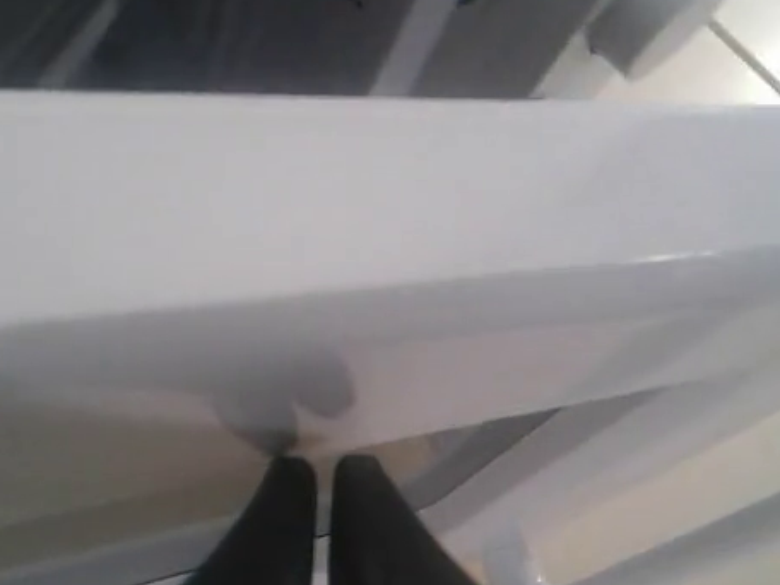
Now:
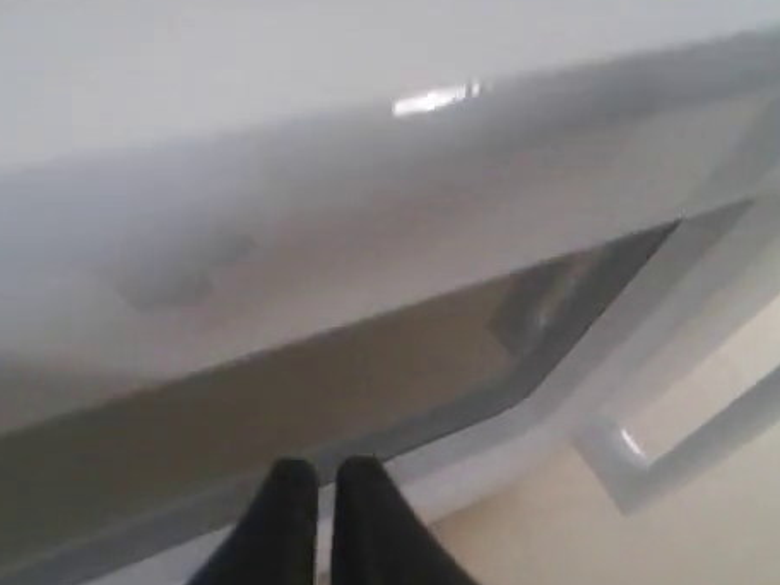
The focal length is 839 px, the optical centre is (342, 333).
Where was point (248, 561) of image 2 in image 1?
on the gripper
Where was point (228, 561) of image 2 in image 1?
on the gripper
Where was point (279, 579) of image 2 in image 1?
on the gripper
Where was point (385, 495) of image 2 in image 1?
on the gripper
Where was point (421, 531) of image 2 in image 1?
on the gripper
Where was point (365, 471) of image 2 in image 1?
on the gripper
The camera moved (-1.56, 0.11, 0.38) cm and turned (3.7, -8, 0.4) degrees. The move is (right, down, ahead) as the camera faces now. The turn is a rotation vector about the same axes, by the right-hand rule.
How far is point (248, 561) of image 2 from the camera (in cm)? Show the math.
In image 1: it moves with the camera, so can't triangulate
Estimated depth ≈ 8.7 cm
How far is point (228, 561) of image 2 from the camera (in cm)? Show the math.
In image 1: it moves with the camera, so can't triangulate
Estimated depth ≈ 8.6 cm
